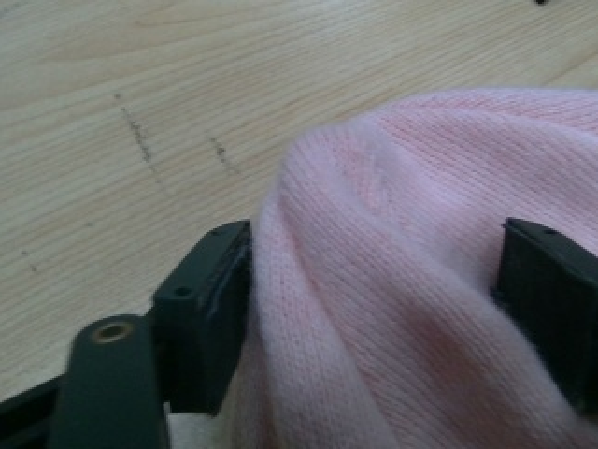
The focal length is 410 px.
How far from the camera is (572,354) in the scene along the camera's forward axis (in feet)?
0.227

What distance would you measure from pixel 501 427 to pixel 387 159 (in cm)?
6.6

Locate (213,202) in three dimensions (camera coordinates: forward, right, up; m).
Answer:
(0.131, -0.026, 0.007)

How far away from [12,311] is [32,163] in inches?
1.86

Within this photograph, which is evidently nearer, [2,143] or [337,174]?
[337,174]

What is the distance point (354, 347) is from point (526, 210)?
0.206ft

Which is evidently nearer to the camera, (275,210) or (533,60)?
(275,210)

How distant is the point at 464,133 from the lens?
0.110m

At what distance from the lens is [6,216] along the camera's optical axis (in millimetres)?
132

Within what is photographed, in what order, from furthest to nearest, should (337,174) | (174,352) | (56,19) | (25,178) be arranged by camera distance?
(56,19) → (25,178) → (337,174) → (174,352)

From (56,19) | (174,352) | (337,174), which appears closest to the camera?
(174,352)

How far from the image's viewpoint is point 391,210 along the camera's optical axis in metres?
0.097

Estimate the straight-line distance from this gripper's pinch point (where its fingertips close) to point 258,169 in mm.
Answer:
47

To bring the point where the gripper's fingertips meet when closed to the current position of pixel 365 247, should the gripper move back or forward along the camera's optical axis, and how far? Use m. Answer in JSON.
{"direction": "back", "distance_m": 0.026}

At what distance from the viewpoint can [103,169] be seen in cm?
13.7

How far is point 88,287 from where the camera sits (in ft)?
0.406

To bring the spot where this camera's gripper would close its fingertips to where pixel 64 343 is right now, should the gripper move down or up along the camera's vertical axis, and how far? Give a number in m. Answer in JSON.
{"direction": "down", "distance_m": 0.026}

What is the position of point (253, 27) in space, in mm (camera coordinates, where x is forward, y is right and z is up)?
(154, -17, 74)

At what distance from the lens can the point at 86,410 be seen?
53 millimetres

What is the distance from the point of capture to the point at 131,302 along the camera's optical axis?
0.122m

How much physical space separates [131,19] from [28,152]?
0.061 meters

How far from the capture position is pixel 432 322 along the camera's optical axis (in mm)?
80

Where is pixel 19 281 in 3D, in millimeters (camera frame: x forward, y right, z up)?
(125, -81, -17)

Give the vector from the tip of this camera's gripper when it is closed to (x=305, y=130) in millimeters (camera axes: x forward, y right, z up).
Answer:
(27, -17, 40)

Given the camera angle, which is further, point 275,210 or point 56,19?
point 56,19

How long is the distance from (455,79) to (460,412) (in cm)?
11.5

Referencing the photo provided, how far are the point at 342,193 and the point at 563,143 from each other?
63mm
